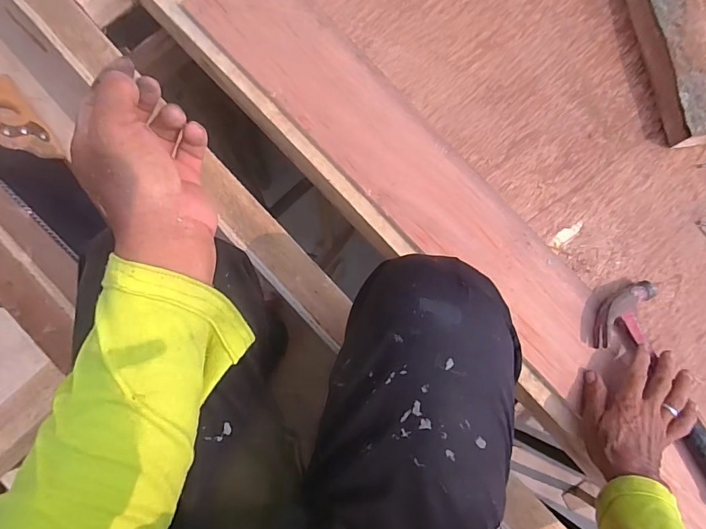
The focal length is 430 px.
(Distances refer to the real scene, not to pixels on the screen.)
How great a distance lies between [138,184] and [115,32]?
32.24 inches

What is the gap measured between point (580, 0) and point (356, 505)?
0.736 metres

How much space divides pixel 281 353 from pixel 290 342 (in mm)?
23

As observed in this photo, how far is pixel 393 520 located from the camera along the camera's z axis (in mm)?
334

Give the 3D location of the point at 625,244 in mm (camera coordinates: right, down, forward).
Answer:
(366, -26, 584)

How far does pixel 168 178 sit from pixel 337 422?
23.4 cm

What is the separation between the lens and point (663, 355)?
535 millimetres

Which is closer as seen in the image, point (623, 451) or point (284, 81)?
point (623, 451)

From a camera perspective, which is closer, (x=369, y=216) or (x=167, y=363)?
(x=167, y=363)

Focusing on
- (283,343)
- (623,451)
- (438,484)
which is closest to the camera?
(438,484)

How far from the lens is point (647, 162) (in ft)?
1.987

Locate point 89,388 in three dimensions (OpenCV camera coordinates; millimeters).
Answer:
(-147, 70, 239)

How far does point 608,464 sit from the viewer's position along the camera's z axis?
46.8 centimetres

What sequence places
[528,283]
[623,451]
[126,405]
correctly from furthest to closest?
[528,283] → [623,451] → [126,405]

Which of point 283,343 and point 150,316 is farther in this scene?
point 283,343

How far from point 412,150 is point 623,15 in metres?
0.389

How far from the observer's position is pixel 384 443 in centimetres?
33.8

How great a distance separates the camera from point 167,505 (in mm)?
262

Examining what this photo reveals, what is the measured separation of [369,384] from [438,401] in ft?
0.185

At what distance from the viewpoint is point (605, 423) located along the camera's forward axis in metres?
0.485

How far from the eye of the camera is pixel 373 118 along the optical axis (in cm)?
58.3

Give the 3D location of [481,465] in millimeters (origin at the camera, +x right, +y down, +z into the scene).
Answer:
(101, 158, 333)

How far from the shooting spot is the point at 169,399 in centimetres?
25.6
